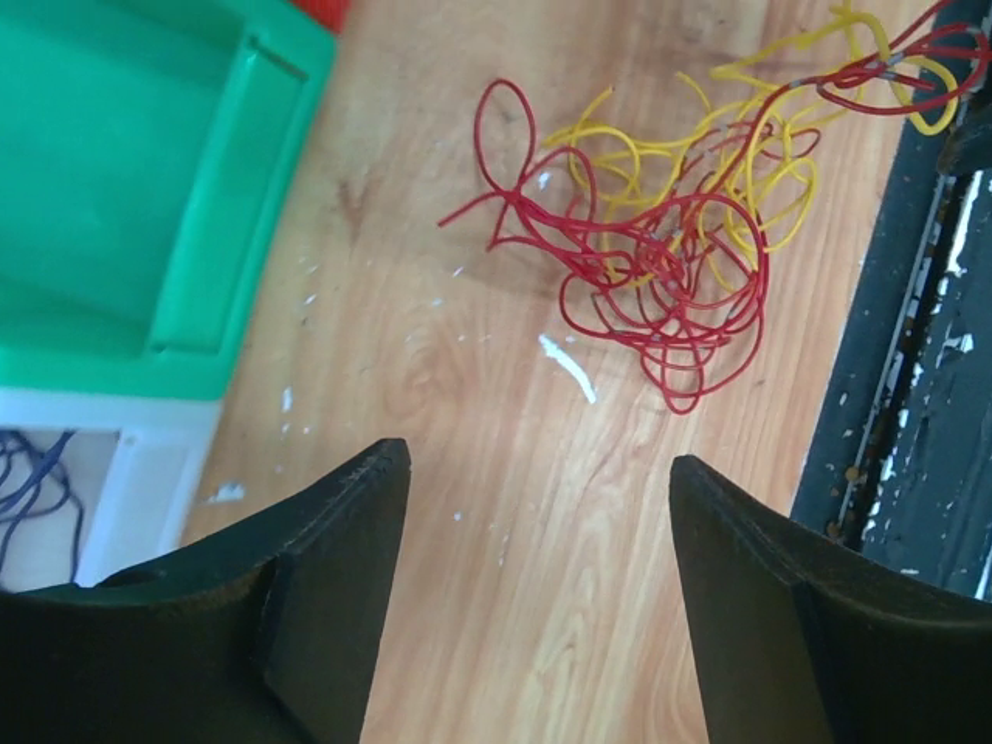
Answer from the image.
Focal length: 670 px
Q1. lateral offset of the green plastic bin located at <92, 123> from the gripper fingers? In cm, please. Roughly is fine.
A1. 15 centimeters to the left

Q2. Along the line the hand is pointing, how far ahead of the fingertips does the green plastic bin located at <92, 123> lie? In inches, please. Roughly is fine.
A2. Roughly 5 inches

